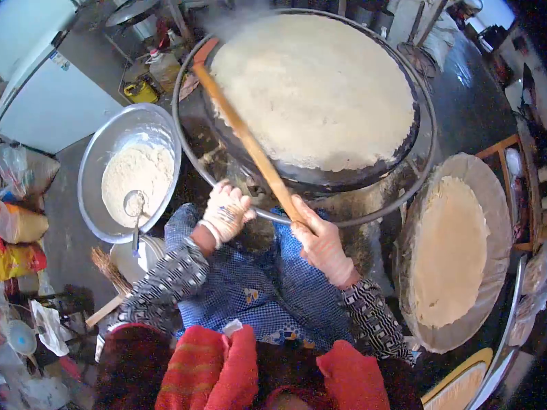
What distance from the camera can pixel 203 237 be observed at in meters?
0.413

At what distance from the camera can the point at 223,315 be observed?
40.7cm

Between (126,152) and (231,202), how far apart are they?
26.34 inches

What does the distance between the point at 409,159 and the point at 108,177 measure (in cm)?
111.8

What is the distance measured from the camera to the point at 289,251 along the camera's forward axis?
50.8cm

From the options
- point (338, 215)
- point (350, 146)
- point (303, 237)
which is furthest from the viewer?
point (338, 215)

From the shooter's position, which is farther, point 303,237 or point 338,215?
point 338,215

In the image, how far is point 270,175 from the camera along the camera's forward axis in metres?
0.399

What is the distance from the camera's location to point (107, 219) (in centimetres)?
67.9

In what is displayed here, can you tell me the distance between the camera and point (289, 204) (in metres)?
0.393

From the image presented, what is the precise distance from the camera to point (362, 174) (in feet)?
1.467

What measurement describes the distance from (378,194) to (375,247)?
254mm

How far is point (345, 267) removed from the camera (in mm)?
331

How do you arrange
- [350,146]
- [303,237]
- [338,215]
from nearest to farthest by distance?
1. [303,237]
2. [350,146]
3. [338,215]

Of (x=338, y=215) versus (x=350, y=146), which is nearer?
(x=350, y=146)

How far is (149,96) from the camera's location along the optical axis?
38.98 inches

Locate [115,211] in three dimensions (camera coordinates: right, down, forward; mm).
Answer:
(-650, 29, 693)

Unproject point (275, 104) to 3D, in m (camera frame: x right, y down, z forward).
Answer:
(0.009, -0.240, 0.461)

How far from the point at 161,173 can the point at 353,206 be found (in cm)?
86.3

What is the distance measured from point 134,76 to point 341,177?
4.096 feet

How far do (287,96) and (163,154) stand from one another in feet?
1.880

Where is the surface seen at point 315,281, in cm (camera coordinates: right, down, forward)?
(9.8, 17.5, 45.4)
